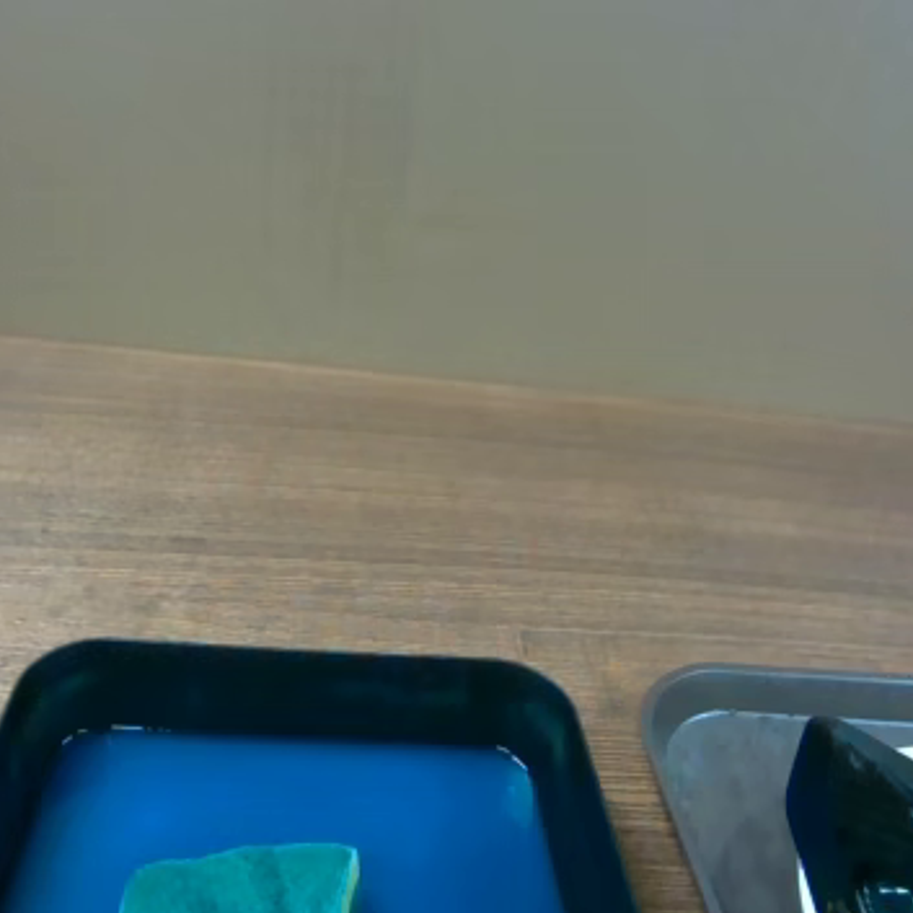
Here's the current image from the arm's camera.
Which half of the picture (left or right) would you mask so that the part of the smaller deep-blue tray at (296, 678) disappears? left
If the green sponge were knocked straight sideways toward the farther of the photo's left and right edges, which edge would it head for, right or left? right
